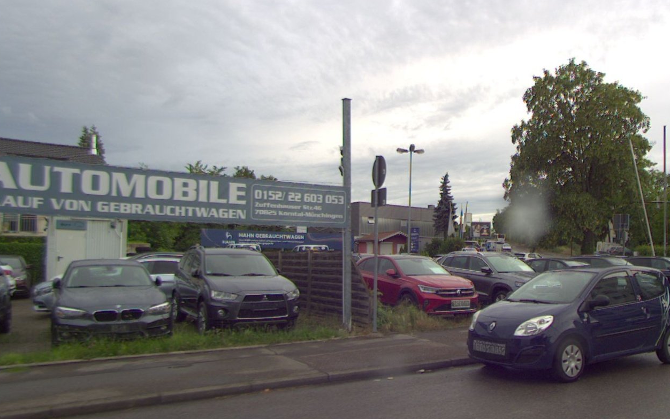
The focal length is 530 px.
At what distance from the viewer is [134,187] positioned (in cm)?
897

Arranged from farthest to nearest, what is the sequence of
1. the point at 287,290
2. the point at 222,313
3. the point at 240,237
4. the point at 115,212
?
the point at 240,237
the point at 287,290
the point at 222,313
the point at 115,212

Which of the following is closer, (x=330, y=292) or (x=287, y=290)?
(x=287, y=290)

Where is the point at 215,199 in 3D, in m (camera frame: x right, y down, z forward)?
(-2.04, -0.15, 9.54)

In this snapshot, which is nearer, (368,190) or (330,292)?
(368,190)

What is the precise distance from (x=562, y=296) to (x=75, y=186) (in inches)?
304

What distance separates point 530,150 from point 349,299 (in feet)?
100

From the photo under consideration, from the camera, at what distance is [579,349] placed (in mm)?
6522

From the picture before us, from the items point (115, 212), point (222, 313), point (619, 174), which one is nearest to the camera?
point (115, 212)

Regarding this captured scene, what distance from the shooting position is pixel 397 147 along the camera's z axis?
35.1 metres

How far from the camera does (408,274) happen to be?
11616mm

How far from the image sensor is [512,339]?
256 inches

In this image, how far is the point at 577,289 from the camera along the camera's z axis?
263 inches

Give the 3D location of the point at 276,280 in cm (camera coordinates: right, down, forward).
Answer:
(-110, 131, 1028)

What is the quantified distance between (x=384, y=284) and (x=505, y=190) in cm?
3281

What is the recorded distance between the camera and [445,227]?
248ft

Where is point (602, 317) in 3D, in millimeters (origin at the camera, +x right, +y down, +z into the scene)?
(3619, 1388, 6658)

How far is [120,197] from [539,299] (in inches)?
259

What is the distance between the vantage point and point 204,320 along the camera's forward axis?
32.3ft

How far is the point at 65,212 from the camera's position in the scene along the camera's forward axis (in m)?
8.56

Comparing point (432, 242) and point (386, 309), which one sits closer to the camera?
point (386, 309)

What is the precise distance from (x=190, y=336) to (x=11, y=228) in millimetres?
29592

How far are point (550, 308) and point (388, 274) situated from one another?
601 cm
